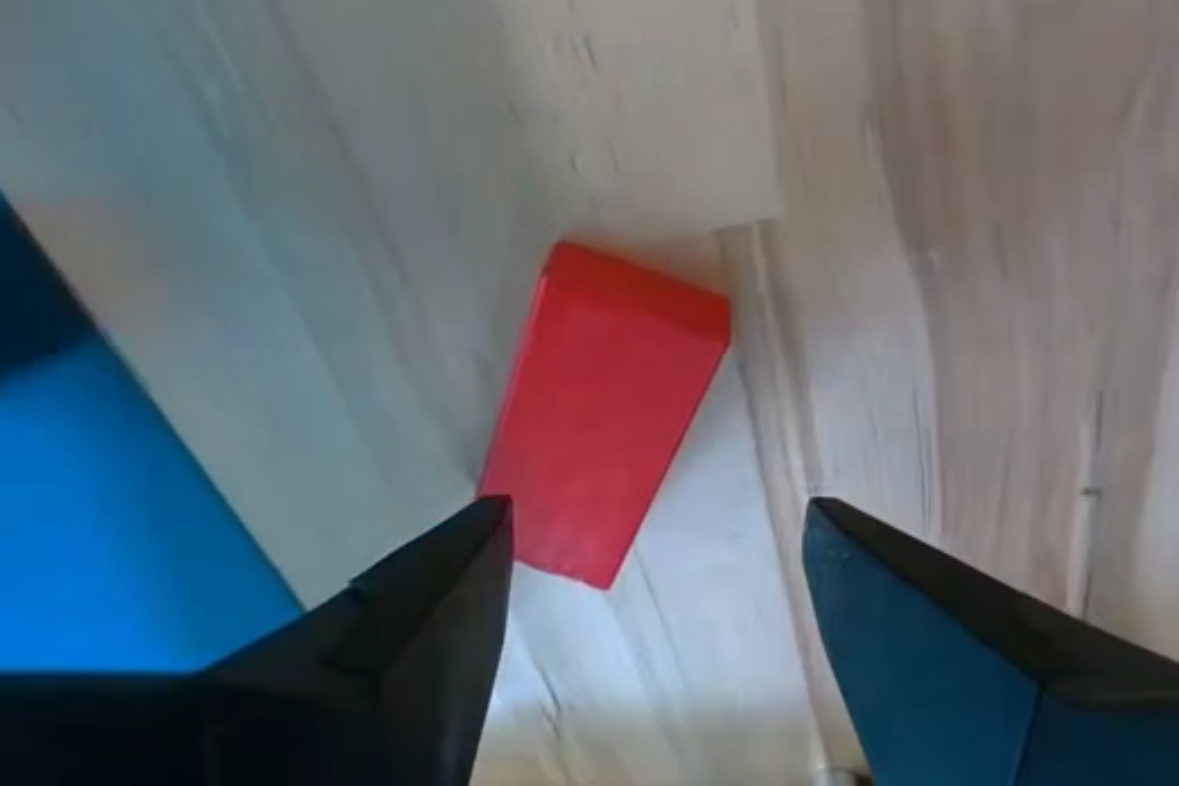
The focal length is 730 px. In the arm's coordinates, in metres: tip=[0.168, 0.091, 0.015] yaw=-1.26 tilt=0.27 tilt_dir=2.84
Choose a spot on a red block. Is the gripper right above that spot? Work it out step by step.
Red block: at (606, 412)
Where the gripper would land: (682, 466)
Error right in the picture ≈ -0.013 m
Error up in the picture ≈ 0.011 m
Picture right, in the arm's axes = (cos(yaw), sin(yaw)) = (cos(-1.26), sin(-1.26)) = (0.306, -0.952)
Picture up, in the arm's axes = (-sin(yaw), cos(yaw)) = (0.952, 0.306)
Move = error right × picture right + error up × picture up = -0.013 × (0.306, -0.952) + 0.011 × (0.952, 0.306) = (0.006, 0.016) m
Target = tip + move = (0.168, 0.091) + (0.006, 0.016) = (0.174, 0.107) m
Length of the move = √(0.006² + 0.016²) = 0.017 m
Lined up (within 0.02 m)? 0.017 < 0.02, so yes
